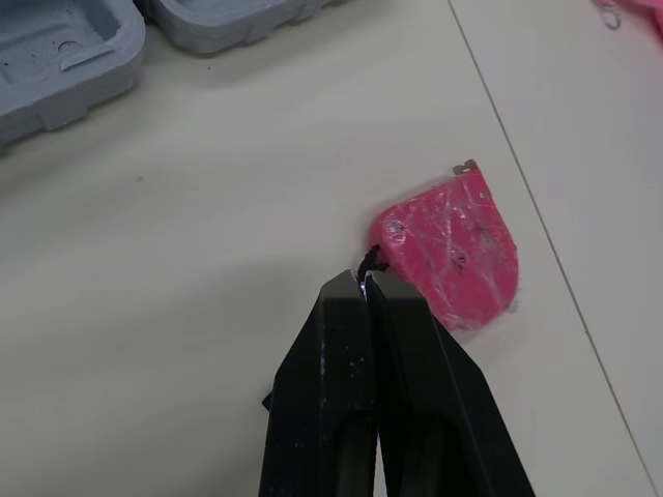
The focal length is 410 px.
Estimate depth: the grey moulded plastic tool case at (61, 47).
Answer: around 0.127 m
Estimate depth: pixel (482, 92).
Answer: around 0.210 m
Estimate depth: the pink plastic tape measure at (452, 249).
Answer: around 0.162 m
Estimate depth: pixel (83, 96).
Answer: around 0.124 m
